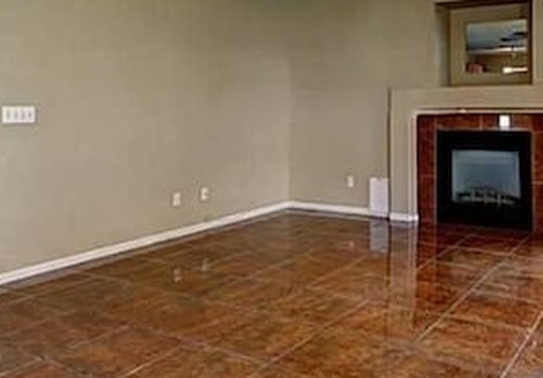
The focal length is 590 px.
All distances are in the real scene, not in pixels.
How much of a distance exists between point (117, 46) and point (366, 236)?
2750 millimetres

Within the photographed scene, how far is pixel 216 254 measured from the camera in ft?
16.7

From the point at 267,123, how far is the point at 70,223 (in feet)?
8.42

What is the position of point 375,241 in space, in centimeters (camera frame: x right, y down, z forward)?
(96, 47, 533)

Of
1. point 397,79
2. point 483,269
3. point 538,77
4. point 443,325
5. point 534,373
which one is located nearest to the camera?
point 534,373

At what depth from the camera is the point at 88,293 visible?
4240 mm

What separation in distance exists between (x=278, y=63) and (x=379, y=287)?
3585 millimetres

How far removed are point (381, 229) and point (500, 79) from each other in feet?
6.37

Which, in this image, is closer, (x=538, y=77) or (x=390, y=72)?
(x=538, y=77)

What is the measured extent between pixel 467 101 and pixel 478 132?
0.33 meters

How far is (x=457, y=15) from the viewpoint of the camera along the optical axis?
591cm

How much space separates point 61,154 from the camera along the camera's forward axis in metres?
4.81

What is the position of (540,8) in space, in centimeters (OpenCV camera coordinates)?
(251, -168, 507)

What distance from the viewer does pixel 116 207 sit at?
5.27m

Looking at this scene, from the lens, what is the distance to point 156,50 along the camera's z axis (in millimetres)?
5438

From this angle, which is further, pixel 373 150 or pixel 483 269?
pixel 373 150

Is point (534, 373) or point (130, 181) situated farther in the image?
point (130, 181)

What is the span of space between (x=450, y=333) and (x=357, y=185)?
11.5 feet

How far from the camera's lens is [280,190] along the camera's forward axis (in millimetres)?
7015

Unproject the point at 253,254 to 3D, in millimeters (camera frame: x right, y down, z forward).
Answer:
(-120, 524, 5047)

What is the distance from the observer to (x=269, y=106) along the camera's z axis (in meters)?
6.77

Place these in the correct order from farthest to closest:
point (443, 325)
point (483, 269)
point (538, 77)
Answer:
point (538, 77), point (483, 269), point (443, 325)

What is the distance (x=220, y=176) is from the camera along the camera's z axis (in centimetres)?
623
